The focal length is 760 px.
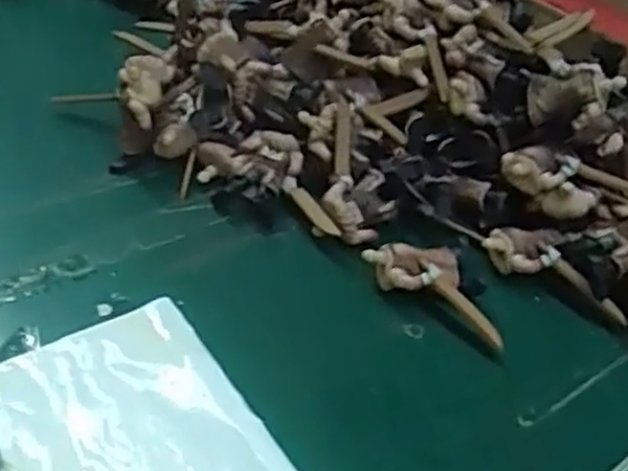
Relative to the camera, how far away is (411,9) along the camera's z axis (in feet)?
1.52

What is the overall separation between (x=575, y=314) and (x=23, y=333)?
281mm

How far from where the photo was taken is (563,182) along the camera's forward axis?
0.42 metres

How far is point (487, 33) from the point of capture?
0.45 meters

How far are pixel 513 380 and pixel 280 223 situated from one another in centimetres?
15.1

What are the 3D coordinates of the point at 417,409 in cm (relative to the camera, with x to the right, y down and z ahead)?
(4.8, 8.0, 35.1)

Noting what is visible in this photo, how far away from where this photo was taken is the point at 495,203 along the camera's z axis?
441 mm

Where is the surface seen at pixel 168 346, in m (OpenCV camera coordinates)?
(-0.068, 0.052, 0.356)

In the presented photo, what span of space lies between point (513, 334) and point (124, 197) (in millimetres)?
227

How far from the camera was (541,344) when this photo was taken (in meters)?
0.39

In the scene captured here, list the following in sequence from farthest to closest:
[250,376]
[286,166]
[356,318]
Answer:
[286,166] → [356,318] → [250,376]

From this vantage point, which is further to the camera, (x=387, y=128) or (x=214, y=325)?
(x=387, y=128)

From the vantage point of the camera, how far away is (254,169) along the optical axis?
16.98 inches

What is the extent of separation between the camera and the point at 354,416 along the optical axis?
1.121 ft

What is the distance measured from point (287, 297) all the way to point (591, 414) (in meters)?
0.15

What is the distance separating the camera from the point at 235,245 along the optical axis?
41.6 cm

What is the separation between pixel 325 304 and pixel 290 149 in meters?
0.10

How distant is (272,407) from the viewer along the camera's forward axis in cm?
33.9

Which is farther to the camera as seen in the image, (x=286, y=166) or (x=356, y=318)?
(x=286, y=166)

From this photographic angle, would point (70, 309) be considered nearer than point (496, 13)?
Yes

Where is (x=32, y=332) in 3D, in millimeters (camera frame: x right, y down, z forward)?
(-131, 45, 349)

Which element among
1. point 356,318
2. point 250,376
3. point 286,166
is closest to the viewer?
point 250,376

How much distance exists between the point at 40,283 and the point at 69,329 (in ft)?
0.12
